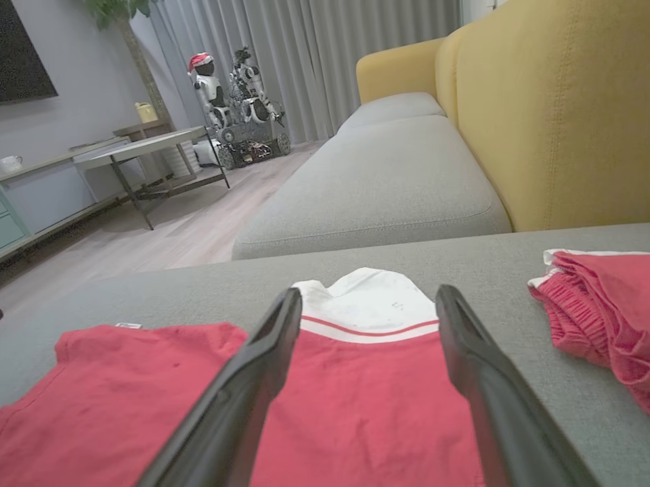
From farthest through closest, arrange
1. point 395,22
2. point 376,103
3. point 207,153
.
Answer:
1. point 207,153
2. point 395,22
3. point 376,103

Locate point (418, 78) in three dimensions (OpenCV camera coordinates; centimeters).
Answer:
(71.0, -124.3, 254.3)

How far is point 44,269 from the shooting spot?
197.3 cm

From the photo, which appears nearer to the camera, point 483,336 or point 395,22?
point 483,336

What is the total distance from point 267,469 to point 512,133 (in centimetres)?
61.7

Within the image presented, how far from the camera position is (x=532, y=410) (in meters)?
0.059

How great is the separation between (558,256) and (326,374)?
212mm

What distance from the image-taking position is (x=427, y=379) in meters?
0.224

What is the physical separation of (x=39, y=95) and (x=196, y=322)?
294.1cm

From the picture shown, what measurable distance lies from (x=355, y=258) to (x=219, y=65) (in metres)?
3.982

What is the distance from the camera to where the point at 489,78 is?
725 mm

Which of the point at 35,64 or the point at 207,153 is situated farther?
the point at 207,153

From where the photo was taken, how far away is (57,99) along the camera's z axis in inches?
103.12

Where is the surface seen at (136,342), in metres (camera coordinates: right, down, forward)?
(-0.195, 0.104, 0.360)

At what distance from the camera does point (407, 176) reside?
72.0 centimetres

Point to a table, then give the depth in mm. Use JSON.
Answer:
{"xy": [147, 149], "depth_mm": 2106}

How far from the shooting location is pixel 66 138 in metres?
2.648

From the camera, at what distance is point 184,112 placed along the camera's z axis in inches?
156.97
